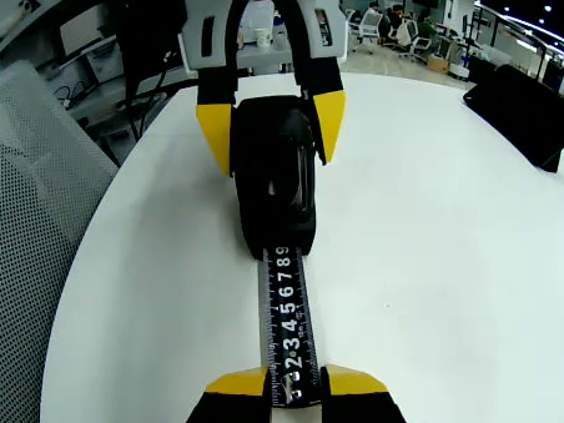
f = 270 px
breadth of the tape measure located at (291, 337) - 2.2cm.
the tape measure located at (291, 337) depth - 12.8cm.
